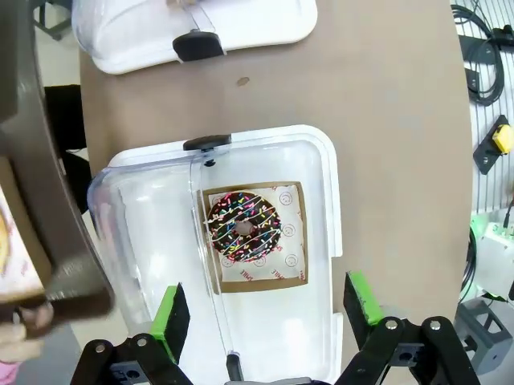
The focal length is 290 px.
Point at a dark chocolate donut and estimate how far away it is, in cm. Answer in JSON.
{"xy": [243, 220], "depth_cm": 35.1}
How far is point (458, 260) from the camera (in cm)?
41.6
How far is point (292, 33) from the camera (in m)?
0.318
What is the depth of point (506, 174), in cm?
52.5
